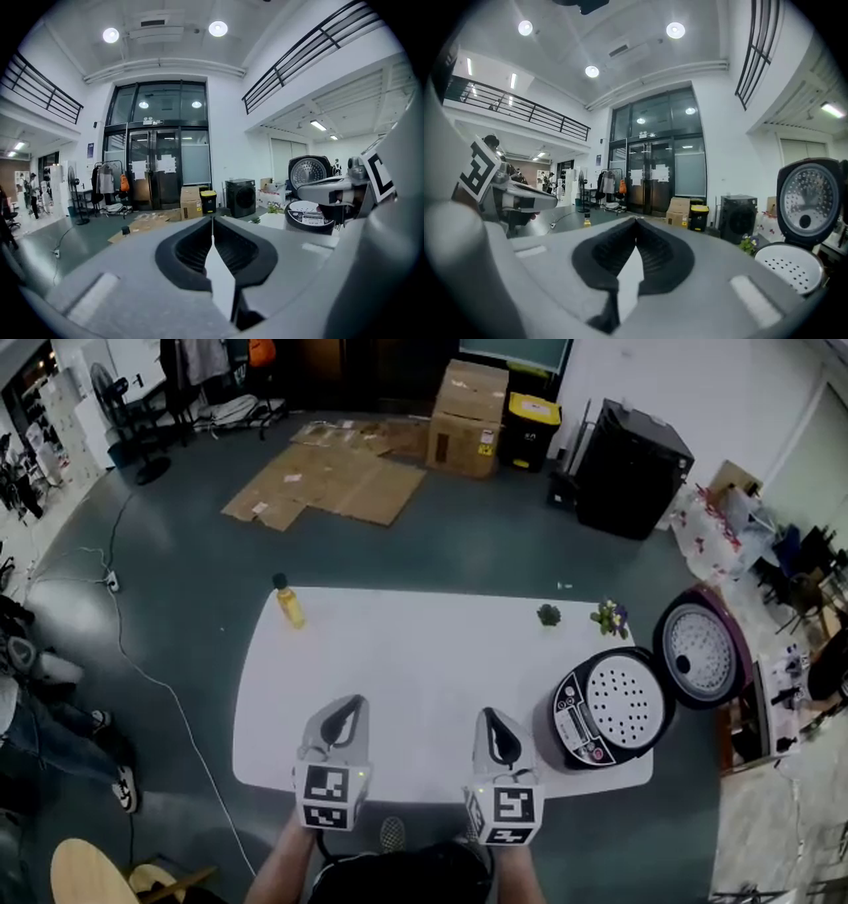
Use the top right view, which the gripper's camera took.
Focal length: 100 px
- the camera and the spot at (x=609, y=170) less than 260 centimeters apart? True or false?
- false
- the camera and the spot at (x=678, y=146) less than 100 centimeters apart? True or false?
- false
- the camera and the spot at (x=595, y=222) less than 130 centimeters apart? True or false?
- false
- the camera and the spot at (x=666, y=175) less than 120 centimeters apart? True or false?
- false
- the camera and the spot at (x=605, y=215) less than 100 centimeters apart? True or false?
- false
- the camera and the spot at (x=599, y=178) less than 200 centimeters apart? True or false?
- false
